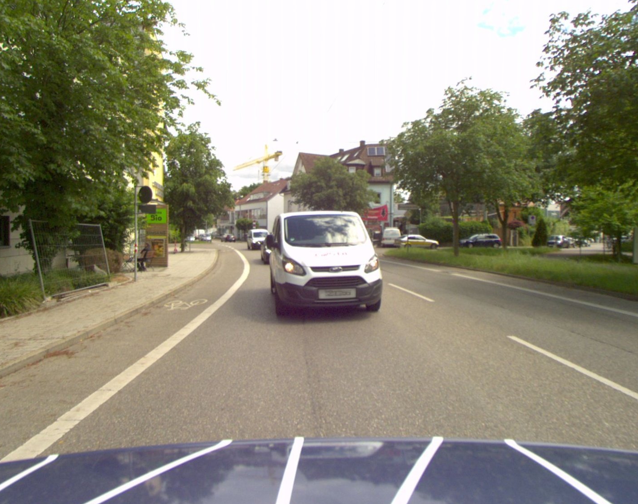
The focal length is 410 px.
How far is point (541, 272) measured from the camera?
47.5ft

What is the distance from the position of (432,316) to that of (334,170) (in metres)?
33.5

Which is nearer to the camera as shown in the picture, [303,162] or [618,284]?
[618,284]

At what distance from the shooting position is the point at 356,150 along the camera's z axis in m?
54.4

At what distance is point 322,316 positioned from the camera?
7.97 m

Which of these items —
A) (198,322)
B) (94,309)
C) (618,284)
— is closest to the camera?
(198,322)

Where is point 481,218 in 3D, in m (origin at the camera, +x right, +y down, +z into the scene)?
(17.13, -3.65, 44.25)

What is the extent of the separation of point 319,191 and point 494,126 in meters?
24.3

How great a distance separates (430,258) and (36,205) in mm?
17827

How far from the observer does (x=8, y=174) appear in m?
8.19

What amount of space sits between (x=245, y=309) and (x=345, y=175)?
105ft

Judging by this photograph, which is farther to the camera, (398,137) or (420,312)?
(398,137)

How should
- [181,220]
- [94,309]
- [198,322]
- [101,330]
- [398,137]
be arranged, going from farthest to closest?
[181,220]
[398,137]
[94,309]
[198,322]
[101,330]

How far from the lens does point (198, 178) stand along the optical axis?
32.1 meters

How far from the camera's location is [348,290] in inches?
291

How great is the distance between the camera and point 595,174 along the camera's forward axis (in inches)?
528

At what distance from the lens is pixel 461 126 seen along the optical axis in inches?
821

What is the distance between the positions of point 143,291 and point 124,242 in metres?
4.07

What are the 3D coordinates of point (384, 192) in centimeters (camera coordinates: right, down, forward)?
(753, -702, 4833)

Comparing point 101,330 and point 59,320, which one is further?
point 59,320

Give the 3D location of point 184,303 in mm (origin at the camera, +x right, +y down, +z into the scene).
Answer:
(-3454, 1310, 10363)

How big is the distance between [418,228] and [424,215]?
1.90 meters

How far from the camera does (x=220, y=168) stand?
33.7 m
